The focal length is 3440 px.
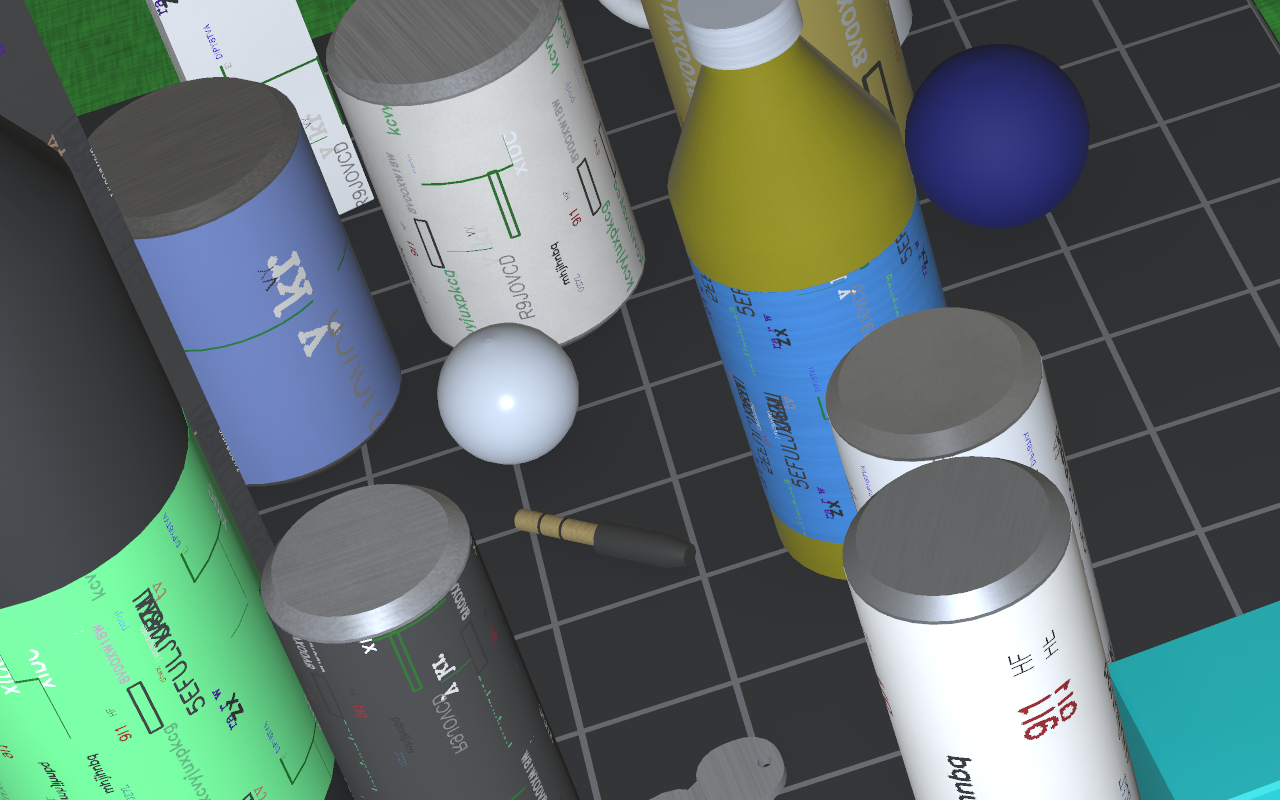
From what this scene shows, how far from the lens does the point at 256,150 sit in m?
1.011

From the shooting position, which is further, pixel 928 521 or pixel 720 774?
pixel 720 774

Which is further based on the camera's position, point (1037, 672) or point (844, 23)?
point (844, 23)

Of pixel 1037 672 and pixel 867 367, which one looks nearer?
pixel 1037 672

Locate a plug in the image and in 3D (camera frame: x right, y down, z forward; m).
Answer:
(612,538), at (-0.008, 0.040, 0.998)

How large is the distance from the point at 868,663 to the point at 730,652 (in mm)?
41

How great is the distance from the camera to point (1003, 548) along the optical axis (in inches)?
30.44

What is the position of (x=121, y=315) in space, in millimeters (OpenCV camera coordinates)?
(-122, -20, 811)

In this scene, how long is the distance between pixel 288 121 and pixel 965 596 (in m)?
0.335

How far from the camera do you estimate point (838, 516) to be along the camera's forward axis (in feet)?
3.134

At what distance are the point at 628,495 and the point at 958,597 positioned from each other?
0.881 feet

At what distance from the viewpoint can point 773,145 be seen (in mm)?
883

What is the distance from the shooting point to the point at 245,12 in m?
1.111

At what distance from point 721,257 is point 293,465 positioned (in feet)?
0.693

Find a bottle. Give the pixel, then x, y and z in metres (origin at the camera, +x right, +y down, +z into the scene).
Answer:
(793, 244), at (0.040, -0.040, 0.890)

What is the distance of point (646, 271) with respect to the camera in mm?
1102

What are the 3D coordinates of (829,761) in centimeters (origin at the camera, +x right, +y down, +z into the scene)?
(5.1, 9.7, 92.3)

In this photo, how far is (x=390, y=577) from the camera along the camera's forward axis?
819 mm

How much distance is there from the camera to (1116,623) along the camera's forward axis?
0.934m
